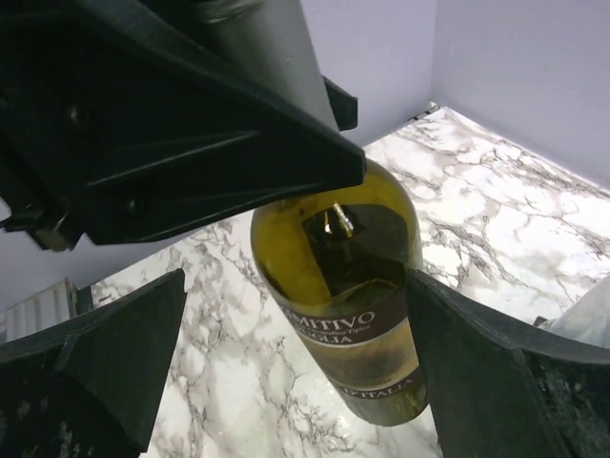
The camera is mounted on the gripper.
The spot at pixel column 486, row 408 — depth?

79 mm or so.

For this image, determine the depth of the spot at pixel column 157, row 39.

Roughly 87 mm.

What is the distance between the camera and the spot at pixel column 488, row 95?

636 mm.

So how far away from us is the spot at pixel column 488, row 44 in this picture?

The spot at pixel column 488, row 44 sits about 590 mm away.

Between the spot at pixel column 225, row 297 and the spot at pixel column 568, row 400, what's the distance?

Close to 493 mm.

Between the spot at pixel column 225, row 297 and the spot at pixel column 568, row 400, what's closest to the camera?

The spot at pixel column 568, row 400 is nearer.

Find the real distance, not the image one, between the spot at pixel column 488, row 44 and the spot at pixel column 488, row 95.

It comes to 83 mm.

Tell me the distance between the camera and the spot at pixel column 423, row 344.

Approximately 124 mm.

